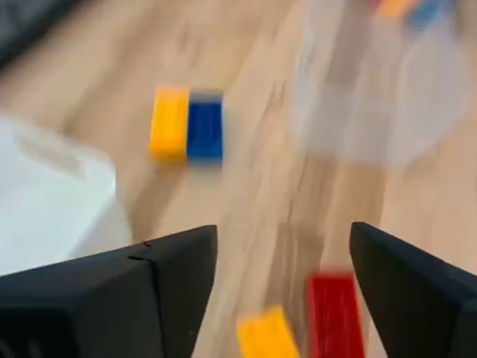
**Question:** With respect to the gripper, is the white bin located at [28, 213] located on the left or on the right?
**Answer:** left

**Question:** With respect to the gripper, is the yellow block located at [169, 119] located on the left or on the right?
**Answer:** left

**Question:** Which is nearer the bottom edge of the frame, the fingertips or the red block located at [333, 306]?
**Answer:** the red block located at [333, 306]

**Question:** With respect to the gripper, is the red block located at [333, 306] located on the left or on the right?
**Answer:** right

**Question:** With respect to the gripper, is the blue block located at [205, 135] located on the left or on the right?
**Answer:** left

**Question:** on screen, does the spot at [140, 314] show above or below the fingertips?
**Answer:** below

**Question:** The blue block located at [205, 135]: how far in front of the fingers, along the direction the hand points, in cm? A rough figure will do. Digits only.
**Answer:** 19

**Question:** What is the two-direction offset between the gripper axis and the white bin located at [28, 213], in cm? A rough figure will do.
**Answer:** left 19, then down 6

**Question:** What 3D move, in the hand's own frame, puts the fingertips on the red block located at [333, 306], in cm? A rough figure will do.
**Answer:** right 5, then down 11, then forward 9

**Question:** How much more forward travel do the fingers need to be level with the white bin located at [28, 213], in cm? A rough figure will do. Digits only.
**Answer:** 13

